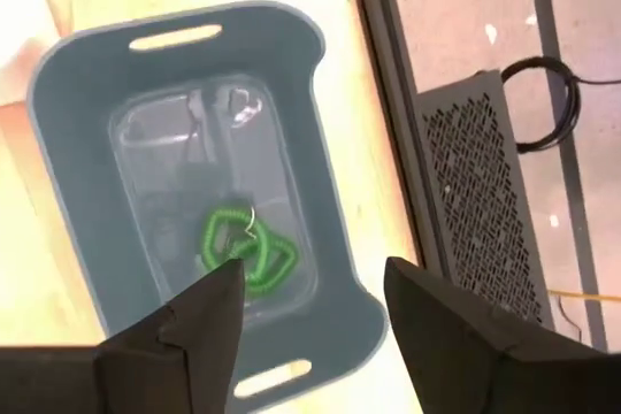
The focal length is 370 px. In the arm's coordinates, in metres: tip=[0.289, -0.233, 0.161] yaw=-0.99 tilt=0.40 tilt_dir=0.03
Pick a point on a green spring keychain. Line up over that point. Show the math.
Green spring keychain: at (263, 246)
Where the gripper would land: (243, 231)
Error right in the image ≈ 0.014 m
Error up in the image ≈ -0.010 m
Image right, in the arm's axes = (cos(yaw), sin(yaw)) = (cos(-0.99), sin(-0.99)) = (0.549, -0.836)
Image up, in the arm's axes = (-sin(yaw), cos(yaw)) = (0.836, 0.549)
Move = error right * image right + error up * image up = 0.014 * (0.549, -0.836) + (-0.010) * (0.836, 0.549) = (-0.001, -0.017) m
Goal = tip + move = (0.289, -0.233) + (-0.001, -0.017) = (0.288, -0.250) m
Length of the move = sqrt((-0.001)^2 + (-0.017)^2) = 0.017 m
Lined up before moving (within 0.02 m)? 0.017 < 0.02, so yes
